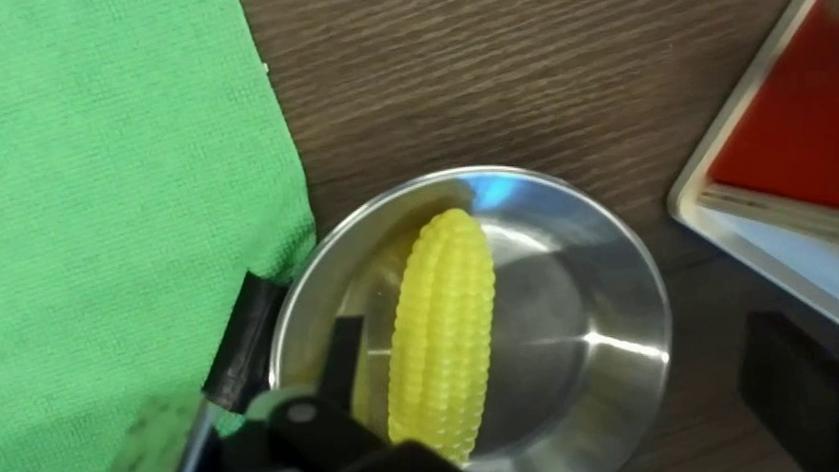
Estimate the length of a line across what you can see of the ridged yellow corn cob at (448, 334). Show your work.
True size ≈ 2.9 cm
Edges: (394, 329), (489, 339)
Size in the image = sqrt((489 - 394)^2 + (339 - 329)^2) = 96 px
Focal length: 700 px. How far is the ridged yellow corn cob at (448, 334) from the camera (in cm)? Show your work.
Depth = focal length * true size / size in the image = 700 * 2.9 / 96 = 21.1 cm
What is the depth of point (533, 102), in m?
0.240
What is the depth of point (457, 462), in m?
0.219
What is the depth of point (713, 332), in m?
0.273
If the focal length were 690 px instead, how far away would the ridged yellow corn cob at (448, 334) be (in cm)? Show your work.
Depth = focal length * true size / size in the image = 690 * 2.9 / 96 = 20.8 cm
